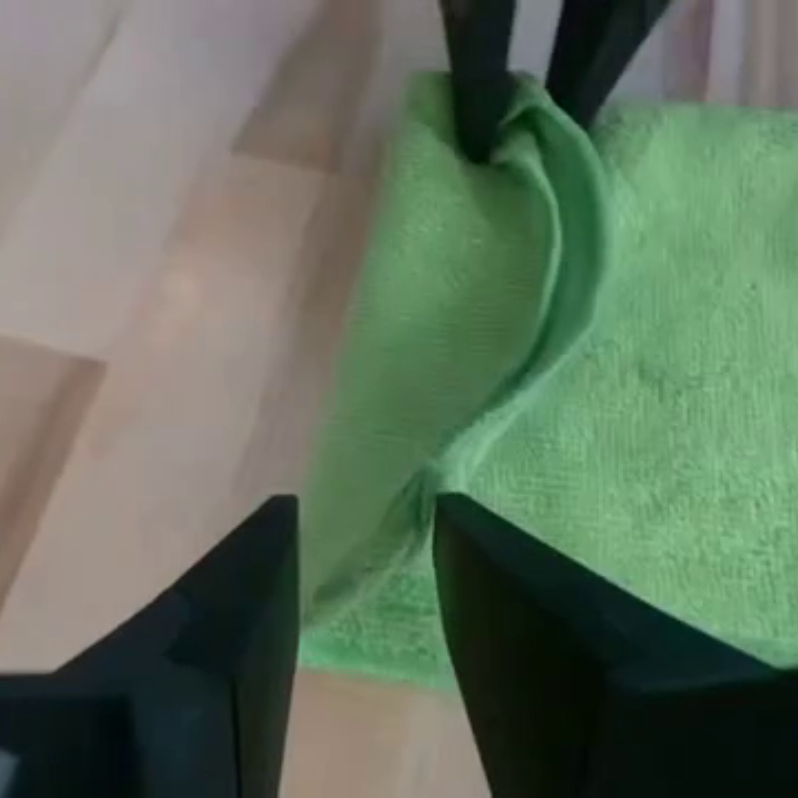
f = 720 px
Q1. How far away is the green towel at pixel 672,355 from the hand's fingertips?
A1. 9.6 centimeters

